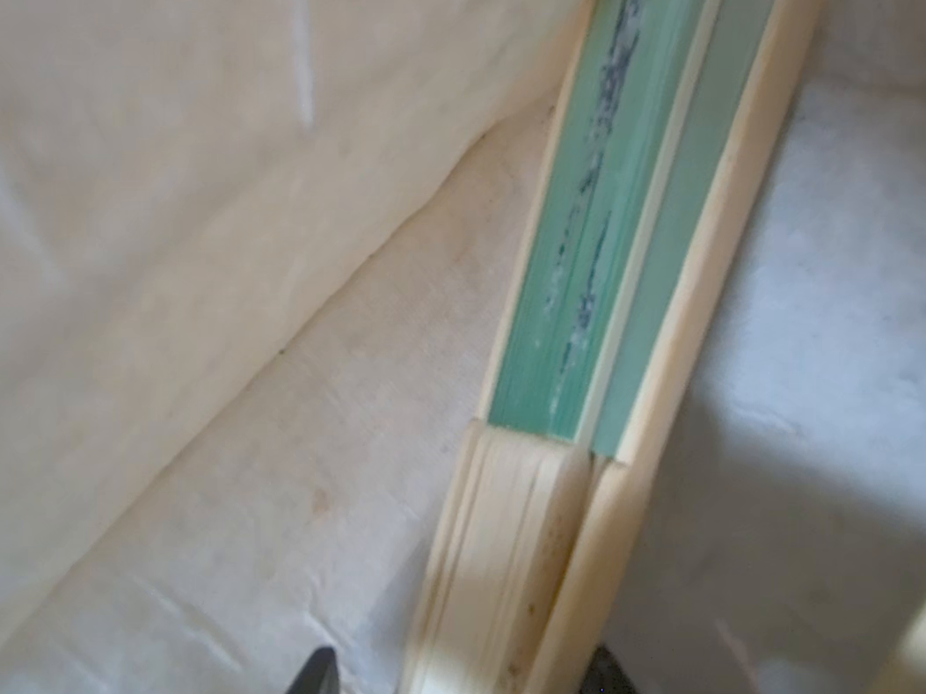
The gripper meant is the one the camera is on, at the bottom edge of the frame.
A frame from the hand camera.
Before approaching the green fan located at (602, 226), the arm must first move 0.019 meters right and 0.062 meters up.
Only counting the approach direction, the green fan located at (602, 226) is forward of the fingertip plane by 0.027 meters.
